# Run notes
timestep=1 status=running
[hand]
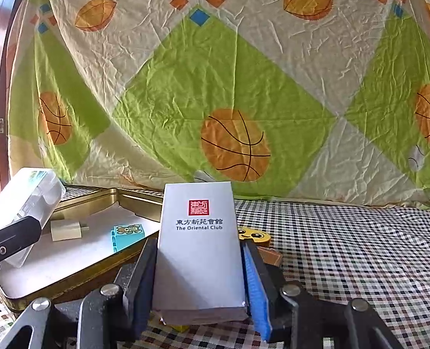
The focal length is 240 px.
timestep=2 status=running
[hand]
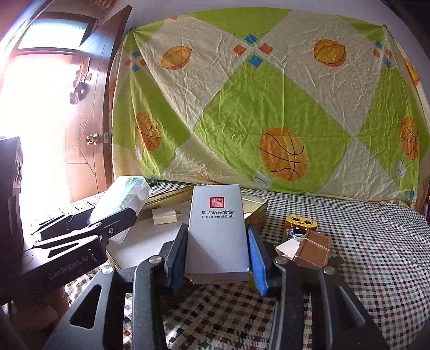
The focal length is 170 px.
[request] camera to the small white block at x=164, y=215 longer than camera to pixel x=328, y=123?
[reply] no
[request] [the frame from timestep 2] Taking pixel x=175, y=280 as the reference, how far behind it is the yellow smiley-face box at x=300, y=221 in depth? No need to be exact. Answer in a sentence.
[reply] The camera's distance to the yellow smiley-face box at x=300, y=221 is greater than its distance to pixel x=175, y=280 by 20cm.
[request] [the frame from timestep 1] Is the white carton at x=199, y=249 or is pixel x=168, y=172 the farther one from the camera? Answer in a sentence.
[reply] From the camera's viewpoint, the farther of the white carton at x=199, y=249 and pixel x=168, y=172 is pixel x=168, y=172.
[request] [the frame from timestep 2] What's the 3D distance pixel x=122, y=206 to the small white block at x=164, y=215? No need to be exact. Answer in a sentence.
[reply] Going straight from pixel x=122, y=206 to the small white block at x=164, y=215 covers 16cm.
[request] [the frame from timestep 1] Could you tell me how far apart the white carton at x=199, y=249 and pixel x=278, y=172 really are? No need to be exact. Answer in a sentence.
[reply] The Euclidean distance from the white carton at x=199, y=249 to pixel x=278, y=172 measures 43cm.
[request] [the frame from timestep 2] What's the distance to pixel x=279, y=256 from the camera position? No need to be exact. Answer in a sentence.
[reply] Relative to the camera, pixel x=279, y=256 sits at a depth of 8cm.
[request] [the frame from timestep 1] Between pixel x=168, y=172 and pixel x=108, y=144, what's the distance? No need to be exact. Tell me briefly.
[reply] From pixel x=168, y=172 to pixel x=108, y=144 it is 18cm.
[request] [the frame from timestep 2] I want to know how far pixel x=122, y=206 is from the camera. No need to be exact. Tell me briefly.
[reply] The estimated depth of pixel x=122, y=206 from the camera is 14cm.
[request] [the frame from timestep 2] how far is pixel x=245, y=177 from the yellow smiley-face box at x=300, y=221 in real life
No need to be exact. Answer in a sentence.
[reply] Pixel x=245, y=177 lies at a distance from the yellow smiley-face box at x=300, y=221 of about 30cm.
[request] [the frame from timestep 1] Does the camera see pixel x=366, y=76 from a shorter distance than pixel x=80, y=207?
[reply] no
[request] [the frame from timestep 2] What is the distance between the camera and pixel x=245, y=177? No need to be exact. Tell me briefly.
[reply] Pixel x=245, y=177 sits 55cm from the camera.
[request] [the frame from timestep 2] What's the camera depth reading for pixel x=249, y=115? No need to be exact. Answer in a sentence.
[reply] Relative to the camera, pixel x=249, y=115 sits at a depth of 46cm.
